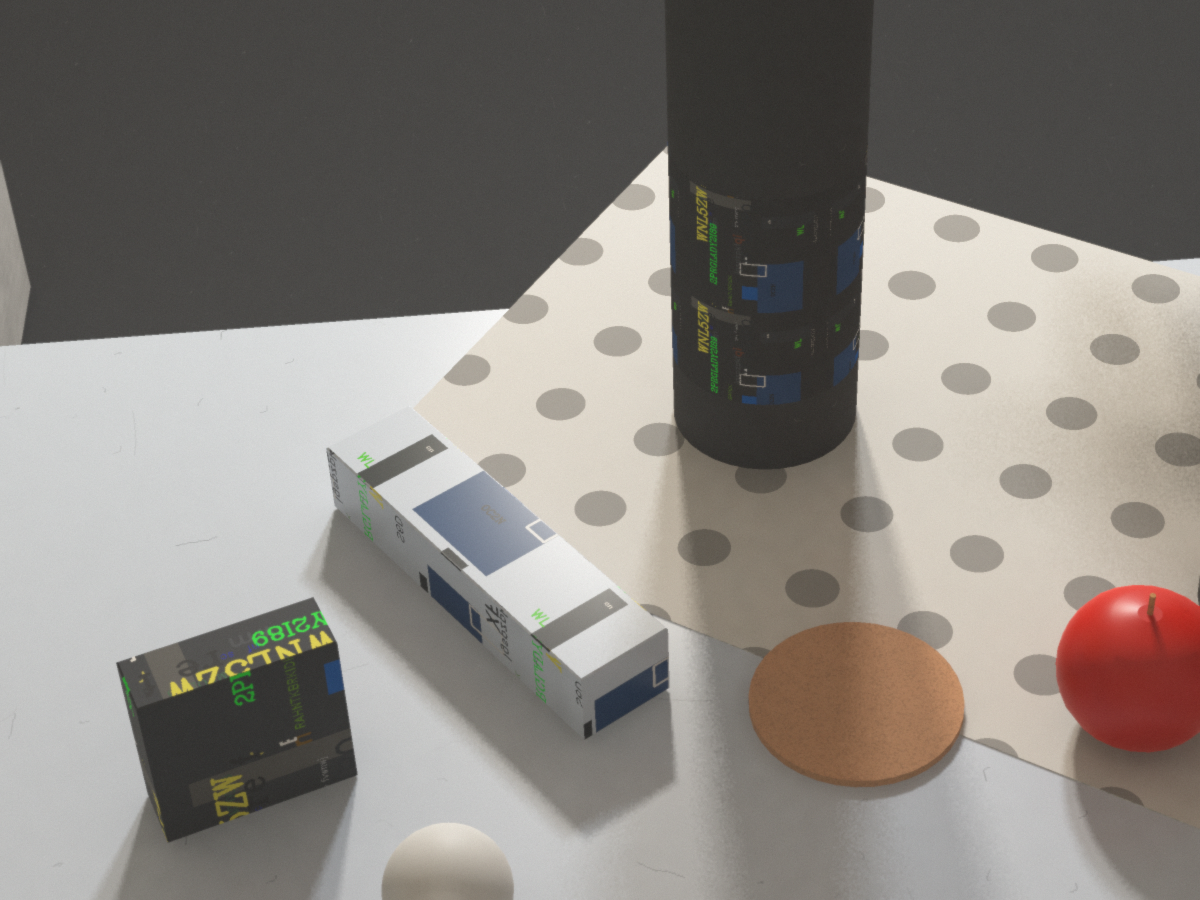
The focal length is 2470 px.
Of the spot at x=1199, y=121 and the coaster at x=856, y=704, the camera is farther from the spot at x=1199, y=121.
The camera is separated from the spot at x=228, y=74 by 307 cm.
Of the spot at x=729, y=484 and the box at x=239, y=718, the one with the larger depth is the spot at x=729, y=484.
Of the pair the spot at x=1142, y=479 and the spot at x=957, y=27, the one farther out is the spot at x=957, y=27.
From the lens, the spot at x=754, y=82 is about 101 cm away.
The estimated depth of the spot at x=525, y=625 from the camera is 103 cm.
